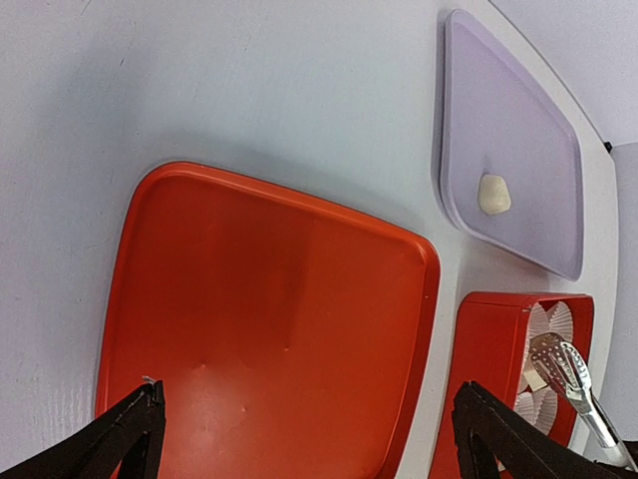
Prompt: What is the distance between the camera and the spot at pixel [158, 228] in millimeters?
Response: Approximately 144 mm.

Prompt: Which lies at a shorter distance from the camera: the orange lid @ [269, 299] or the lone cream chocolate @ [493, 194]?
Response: The orange lid.

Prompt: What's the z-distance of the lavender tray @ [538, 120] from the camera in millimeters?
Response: Approximately 326 mm.

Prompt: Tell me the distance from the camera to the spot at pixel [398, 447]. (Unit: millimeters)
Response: Approximately 196 mm.

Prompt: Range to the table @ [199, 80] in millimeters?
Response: Approximately 157 mm.

